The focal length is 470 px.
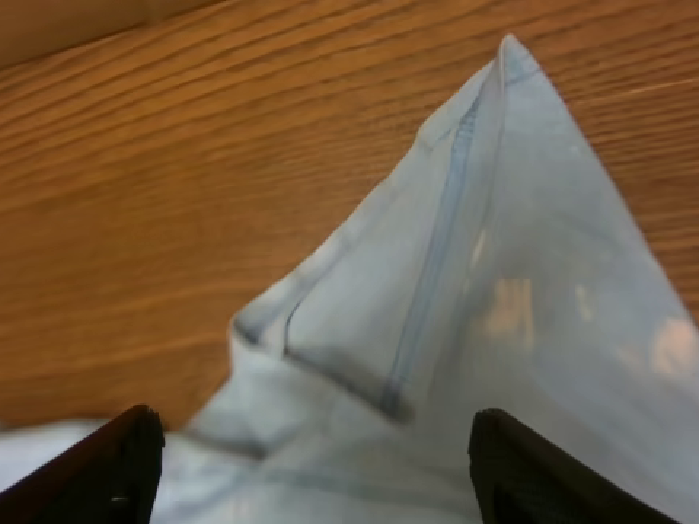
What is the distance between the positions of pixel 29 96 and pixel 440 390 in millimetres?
243

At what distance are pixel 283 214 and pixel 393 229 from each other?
0.046 meters

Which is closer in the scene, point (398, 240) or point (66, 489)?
point (66, 489)

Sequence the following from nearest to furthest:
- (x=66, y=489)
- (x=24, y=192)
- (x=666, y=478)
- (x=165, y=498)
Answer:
(x=66, y=489) → (x=666, y=478) → (x=165, y=498) → (x=24, y=192)

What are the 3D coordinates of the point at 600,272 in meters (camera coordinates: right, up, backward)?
(0.087, -0.004, -0.171)

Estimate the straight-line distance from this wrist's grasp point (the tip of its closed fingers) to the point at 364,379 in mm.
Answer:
89

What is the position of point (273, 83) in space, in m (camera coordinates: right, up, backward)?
(-0.034, 0.078, -0.203)

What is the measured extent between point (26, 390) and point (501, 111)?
242mm

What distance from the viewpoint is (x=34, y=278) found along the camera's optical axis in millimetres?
217

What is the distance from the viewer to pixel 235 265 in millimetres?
198

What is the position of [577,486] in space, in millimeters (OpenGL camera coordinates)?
(30, -30, -64)

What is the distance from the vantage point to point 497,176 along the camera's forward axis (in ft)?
0.594

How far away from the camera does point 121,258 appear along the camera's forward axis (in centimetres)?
20.9

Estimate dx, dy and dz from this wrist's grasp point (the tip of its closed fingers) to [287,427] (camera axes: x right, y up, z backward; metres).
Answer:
(-0.017, -0.031, -0.091)

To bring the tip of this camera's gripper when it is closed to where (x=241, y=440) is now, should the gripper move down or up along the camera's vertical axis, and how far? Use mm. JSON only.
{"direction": "down", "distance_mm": 38}

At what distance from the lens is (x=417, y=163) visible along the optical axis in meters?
0.187

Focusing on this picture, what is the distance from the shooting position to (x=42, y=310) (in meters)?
0.214

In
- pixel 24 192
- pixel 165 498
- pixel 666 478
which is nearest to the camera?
pixel 666 478

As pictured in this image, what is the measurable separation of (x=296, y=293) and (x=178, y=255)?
57 millimetres

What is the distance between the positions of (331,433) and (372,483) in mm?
24

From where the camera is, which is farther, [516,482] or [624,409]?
[624,409]

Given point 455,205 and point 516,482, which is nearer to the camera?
point 516,482

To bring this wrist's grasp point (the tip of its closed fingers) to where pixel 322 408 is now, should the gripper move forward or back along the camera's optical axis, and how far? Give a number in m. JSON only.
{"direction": "forward", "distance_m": 0.090}

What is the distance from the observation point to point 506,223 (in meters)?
0.179

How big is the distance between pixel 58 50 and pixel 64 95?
0.088ft

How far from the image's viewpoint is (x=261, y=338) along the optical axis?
0.191m

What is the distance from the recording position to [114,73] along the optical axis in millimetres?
220
